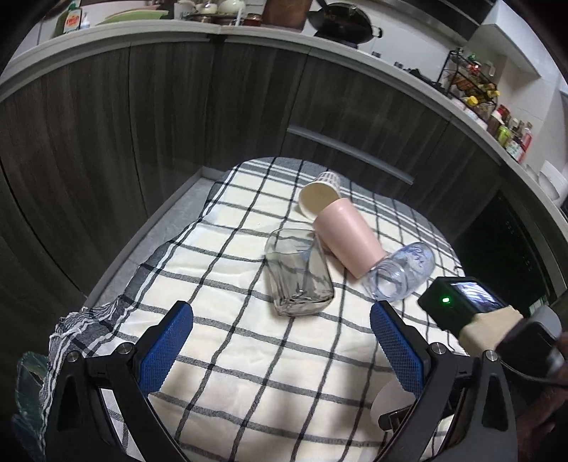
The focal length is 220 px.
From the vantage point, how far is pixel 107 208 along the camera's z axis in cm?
50.6

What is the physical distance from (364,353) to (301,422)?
12.0 cm

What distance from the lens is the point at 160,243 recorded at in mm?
810

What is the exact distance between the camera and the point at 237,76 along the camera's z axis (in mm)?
688

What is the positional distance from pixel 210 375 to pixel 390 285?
0.896 feet

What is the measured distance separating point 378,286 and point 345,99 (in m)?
0.709

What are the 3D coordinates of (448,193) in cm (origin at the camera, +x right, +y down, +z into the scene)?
(77.1, -22.2, 77.3)

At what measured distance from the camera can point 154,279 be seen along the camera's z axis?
238 mm

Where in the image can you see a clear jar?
(401, 272)

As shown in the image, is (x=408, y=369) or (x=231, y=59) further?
(x=231, y=59)

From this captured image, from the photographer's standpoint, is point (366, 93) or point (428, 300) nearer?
point (428, 300)

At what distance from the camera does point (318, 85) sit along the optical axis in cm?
65.6

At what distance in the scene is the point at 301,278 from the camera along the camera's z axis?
23.2cm

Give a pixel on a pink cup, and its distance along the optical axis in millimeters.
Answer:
(346, 236), 298 millimeters

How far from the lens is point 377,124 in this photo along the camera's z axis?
0.700 m

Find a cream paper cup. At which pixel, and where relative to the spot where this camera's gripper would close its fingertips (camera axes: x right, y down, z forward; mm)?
[318, 194], offset (60, -113, 219)

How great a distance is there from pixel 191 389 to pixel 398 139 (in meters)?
0.955

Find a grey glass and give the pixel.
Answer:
(298,272)

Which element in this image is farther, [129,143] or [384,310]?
[129,143]

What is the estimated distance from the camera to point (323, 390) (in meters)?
0.202

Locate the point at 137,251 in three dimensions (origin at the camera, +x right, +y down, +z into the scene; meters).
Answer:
(-0.588, 0.039, 0.749)
